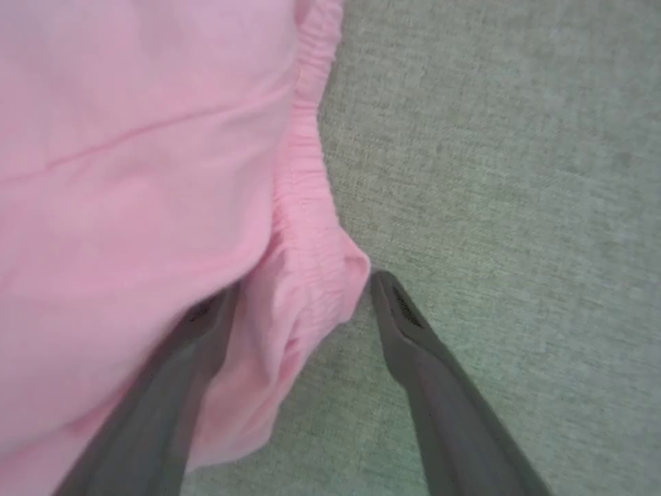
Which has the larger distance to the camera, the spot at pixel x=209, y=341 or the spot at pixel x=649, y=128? It's the spot at pixel x=649, y=128.
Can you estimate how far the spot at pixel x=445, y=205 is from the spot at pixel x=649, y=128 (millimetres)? ~61 millimeters
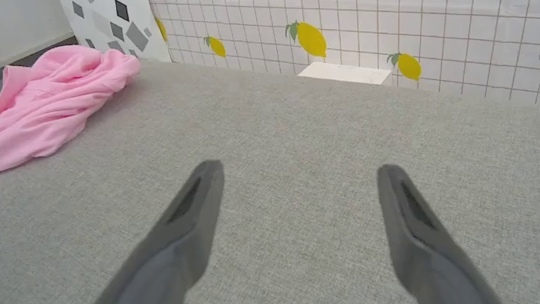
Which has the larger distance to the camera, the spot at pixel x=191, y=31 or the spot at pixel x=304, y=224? It's the spot at pixel x=191, y=31.
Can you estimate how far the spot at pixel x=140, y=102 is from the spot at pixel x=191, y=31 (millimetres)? ~810 millimeters
